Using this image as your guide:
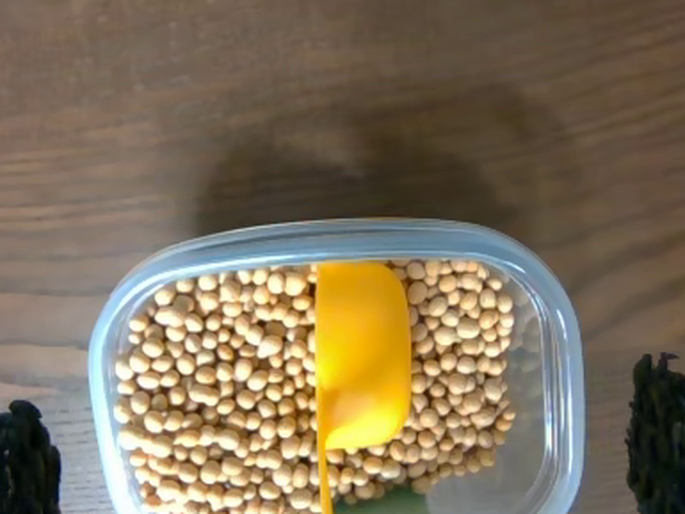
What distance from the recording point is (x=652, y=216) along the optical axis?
0.829 ft

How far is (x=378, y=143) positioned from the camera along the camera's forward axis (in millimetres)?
247

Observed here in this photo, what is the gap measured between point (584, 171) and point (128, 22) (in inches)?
8.04

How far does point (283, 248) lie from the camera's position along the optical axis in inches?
7.29

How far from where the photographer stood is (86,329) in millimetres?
264

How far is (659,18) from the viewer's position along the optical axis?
9.31 inches

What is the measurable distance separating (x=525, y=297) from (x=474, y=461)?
0.239ft

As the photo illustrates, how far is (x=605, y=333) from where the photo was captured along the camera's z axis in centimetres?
26.3

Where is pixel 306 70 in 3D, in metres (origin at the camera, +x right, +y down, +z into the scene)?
(-0.015, -0.079, 0.241)

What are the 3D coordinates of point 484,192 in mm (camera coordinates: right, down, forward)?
(61, -28, 251)

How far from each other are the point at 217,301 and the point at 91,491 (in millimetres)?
152

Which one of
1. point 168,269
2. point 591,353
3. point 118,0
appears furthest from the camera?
point 591,353

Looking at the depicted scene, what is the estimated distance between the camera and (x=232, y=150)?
0.811 ft

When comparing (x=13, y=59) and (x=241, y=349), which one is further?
(x=13, y=59)

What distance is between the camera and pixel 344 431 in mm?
200

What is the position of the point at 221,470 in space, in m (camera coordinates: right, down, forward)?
(-0.043, 0.075, 0.204)

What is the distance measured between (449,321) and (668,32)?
0.498ft

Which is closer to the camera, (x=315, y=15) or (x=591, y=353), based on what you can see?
(x=315, y=15)

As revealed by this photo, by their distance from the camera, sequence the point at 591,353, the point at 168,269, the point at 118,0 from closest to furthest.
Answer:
the point at 168,269 < the point at 118,0 < the point at 591,353

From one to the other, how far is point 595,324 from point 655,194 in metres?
0.062

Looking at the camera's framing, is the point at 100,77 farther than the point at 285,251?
Yes

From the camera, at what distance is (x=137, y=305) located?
0.618 ft

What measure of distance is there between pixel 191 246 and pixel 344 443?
0.282 feet
